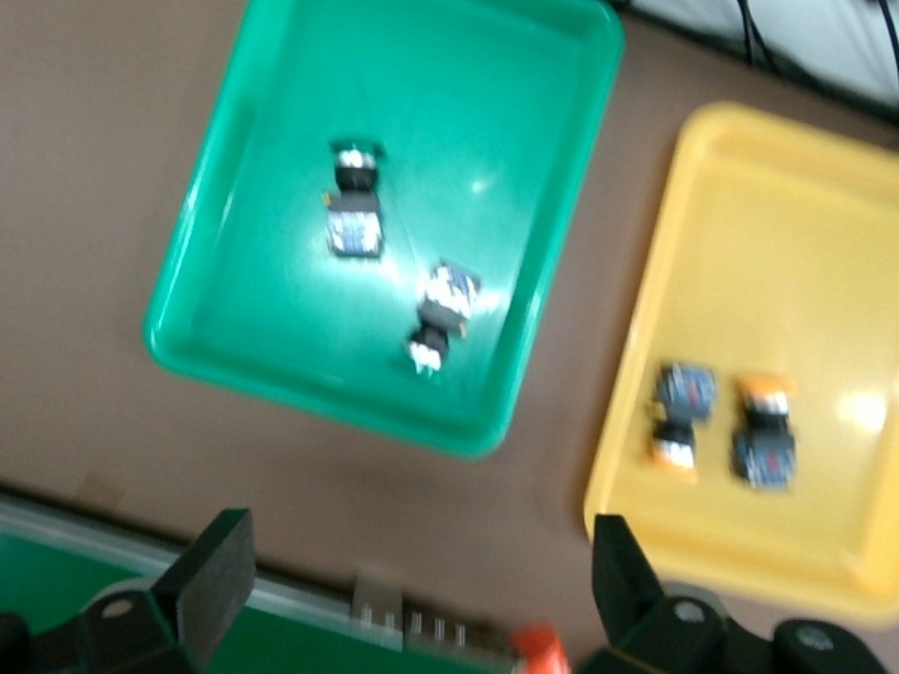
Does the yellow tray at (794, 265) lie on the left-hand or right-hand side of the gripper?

Pretty sure it's right.

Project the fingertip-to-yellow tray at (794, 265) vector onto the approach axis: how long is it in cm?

Estimated 28.7 cm.

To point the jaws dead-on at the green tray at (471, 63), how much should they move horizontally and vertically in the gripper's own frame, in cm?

To line the gripper up with the green tray at (471, 63) in its own frame, it should move 1.7 cm to the right and 21.3 cm up.

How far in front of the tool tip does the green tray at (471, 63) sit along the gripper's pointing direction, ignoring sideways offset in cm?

28.4 cm forward.

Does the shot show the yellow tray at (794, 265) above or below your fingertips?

In the shot, the yellow tray at (794, 265) is above the fingertips.

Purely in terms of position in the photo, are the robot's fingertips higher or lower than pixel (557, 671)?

The robot's fingertips are higher in the photo.

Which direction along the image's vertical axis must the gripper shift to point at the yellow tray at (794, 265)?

Shift up, then it points at the yellow tray at (794, 265).

